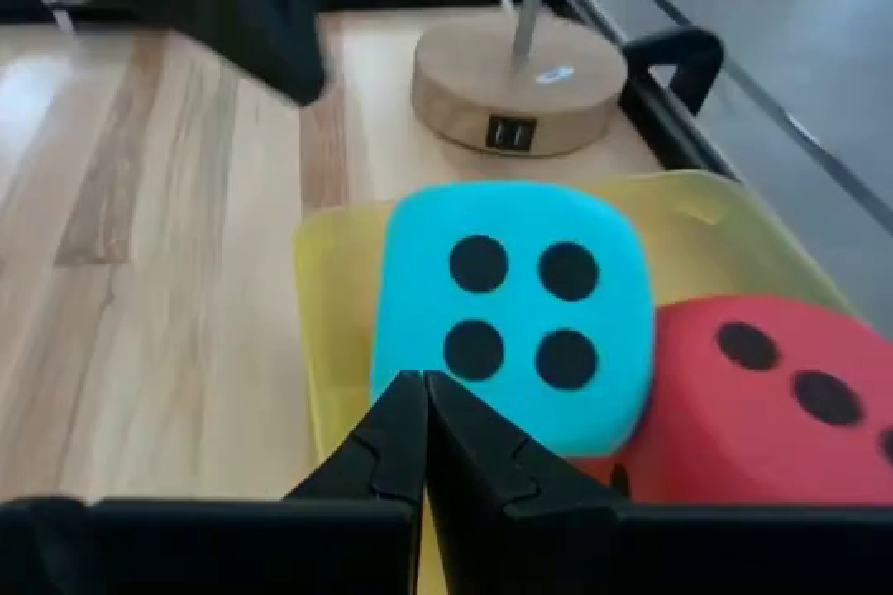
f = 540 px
Query: In this image, how far are the gripper's fingertips from the yellow tray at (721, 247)? A rough figure will do.
Result: 8 in
Query: does the gripper need to shift right to line up with the red die
Result: yes
Query: Vertical misalignment, gripper frame, to the red die: how much and which way? A rough figure will do.
Result: down 1 in
